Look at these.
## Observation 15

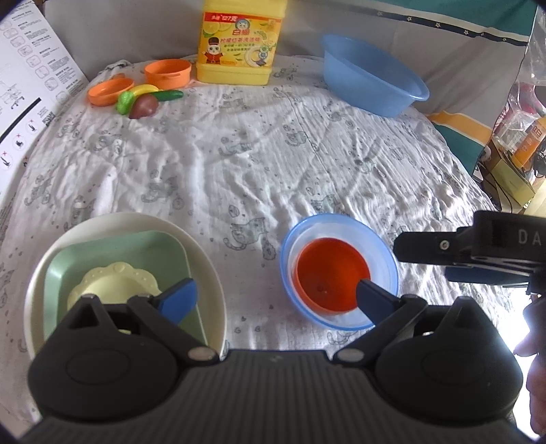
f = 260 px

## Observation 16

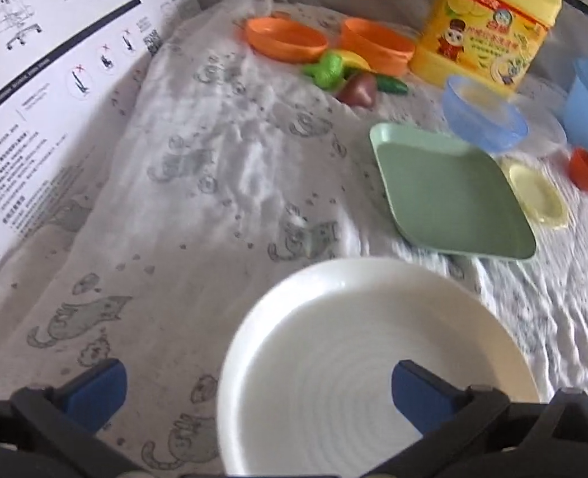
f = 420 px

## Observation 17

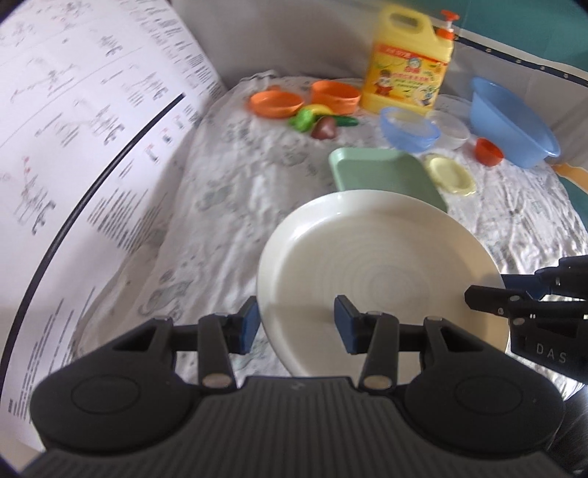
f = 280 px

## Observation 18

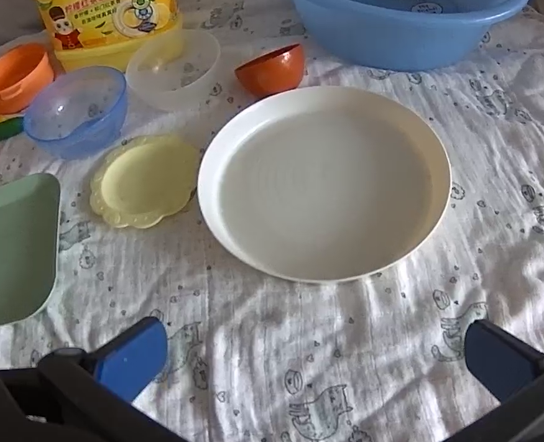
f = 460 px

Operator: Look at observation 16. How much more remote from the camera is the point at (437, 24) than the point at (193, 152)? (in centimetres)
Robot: about 14.1 cm
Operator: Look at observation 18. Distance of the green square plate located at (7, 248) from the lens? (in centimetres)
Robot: about 34.6 cm
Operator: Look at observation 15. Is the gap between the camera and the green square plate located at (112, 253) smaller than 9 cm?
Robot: nope
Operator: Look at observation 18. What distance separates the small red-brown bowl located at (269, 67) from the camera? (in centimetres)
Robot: about 38.0 cm
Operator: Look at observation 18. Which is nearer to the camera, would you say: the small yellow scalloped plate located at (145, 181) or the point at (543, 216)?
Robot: the point at (543, 216)
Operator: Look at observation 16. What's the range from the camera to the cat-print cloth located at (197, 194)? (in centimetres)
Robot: about 27.2 cm
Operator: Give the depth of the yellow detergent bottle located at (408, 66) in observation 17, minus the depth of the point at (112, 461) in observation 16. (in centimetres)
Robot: 33.5 cm
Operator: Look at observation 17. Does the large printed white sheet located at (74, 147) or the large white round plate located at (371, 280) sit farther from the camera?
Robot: the large printed white sheet
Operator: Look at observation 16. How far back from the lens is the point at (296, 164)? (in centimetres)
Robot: about 31.6 cm
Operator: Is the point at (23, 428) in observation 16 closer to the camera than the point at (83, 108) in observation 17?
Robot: yep
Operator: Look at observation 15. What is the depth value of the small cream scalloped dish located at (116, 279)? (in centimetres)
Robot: about 17.6 cm
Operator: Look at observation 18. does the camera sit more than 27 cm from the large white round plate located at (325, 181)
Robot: yep
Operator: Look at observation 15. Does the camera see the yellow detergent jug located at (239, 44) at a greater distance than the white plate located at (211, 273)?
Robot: yep
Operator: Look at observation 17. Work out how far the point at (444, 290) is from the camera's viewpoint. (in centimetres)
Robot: about 17.9 cm
